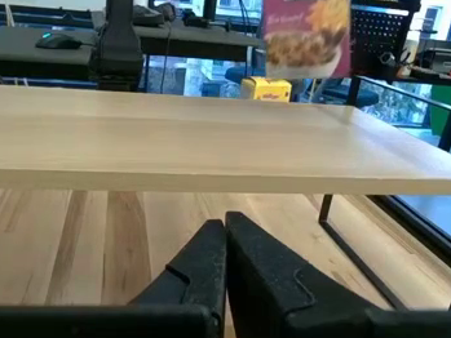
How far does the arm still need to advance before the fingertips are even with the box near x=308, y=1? 269 millimetres in the pointing direction.
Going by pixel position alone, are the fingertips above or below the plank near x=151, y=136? The fingertips appear below the plank near x=151, y=136 in the frame.
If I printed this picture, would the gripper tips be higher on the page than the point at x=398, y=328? Yes.
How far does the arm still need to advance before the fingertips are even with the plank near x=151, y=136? 186 millimetres in the pointing direction.
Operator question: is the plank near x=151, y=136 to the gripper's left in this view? yes
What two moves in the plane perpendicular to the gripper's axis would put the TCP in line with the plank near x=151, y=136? Move 35 millimetres to the left and 33 millimetres down.
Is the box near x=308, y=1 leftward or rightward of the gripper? right
